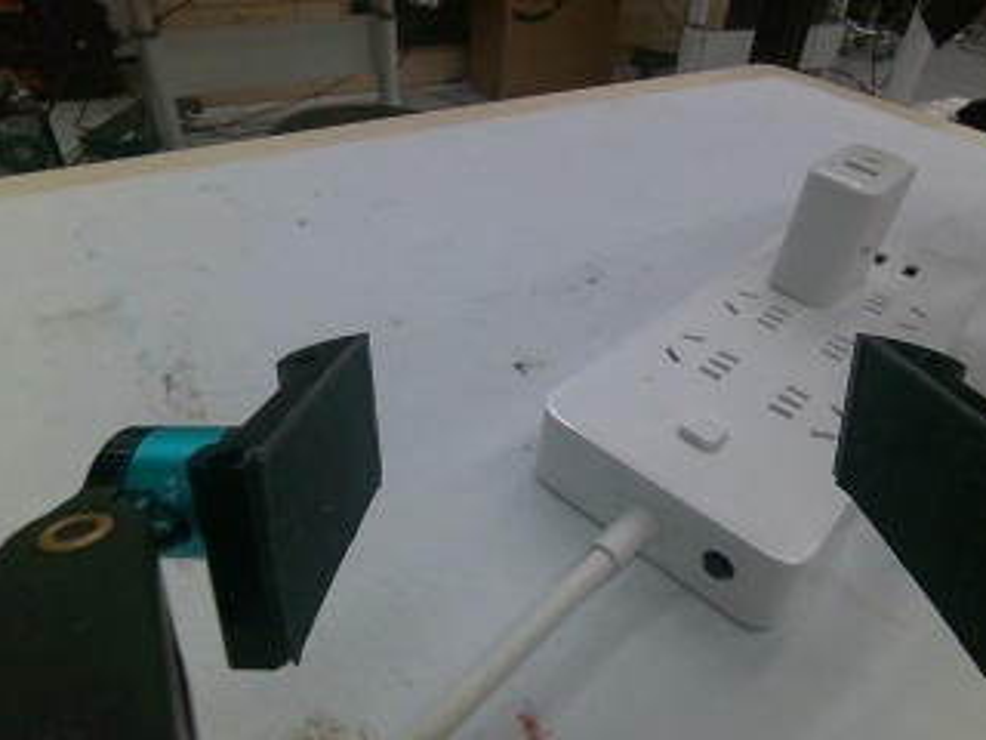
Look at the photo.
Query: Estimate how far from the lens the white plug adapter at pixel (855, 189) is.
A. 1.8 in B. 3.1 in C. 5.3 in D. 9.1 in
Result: D. 9.1 in
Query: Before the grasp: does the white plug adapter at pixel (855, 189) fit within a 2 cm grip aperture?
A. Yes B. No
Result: B. No
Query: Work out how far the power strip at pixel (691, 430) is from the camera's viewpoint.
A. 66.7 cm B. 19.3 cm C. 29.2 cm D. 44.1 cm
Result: B. 19.3 cm
